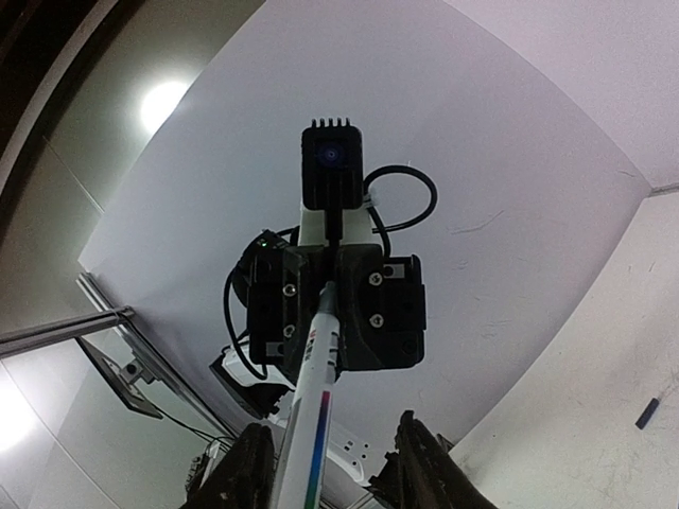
I'm wondering how far the spot at pixel (202, 84) is from the spot at pixel (612, 175). Measure in millimetres. Roughly is fine. 959 millimeters.
Please report the distance between the lens and the spot at pixel (612, 175). Measure in millimetres. Roughly is fine. 645 millimeters.
Ranking the spot at pixel (383, 442) and the spot at pixel (69, 41) by distance from the camera, which comes out farther? The spot at pixel (69, 41).
Range to the spot at pixel (202, 84), in millimetres? Roughly is fine. 737 millimeters.
i need the depth for the spot at pixel (337, 21)
Measure in millimetres. Roughly is fine. 704 millimeters.
